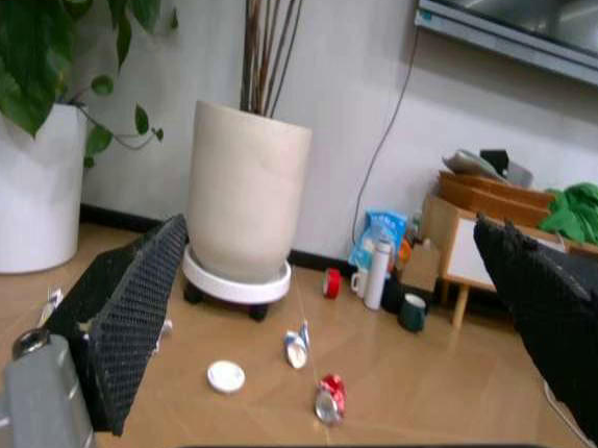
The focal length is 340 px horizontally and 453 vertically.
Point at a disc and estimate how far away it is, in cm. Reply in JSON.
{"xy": [225, 377], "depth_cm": 84.3}
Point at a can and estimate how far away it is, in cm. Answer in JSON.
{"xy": [327, 397], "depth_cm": 81.5}
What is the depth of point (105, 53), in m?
1.41
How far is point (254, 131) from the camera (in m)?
0.99
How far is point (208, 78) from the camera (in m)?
1.46
